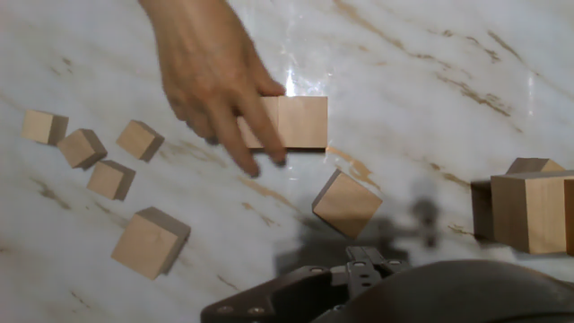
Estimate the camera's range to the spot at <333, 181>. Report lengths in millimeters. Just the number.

401

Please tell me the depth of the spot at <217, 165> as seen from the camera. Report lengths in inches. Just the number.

17.4

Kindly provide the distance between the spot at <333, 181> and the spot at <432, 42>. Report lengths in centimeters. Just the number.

18.6

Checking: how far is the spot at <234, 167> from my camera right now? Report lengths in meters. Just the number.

0.441

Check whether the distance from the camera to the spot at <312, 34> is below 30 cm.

No.

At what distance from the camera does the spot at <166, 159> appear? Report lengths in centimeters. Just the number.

44.2

